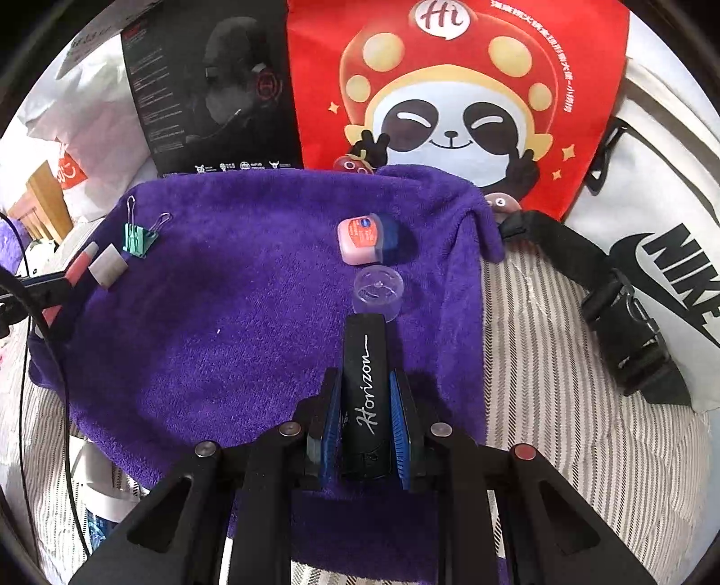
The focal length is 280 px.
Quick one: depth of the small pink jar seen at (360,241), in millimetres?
158 mm.
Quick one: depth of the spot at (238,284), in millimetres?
162 mm.
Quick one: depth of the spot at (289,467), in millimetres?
63 mm.
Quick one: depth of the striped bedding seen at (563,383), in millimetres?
130 mm.
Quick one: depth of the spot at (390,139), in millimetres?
166 mm.
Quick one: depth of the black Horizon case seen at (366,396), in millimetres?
110 mm.
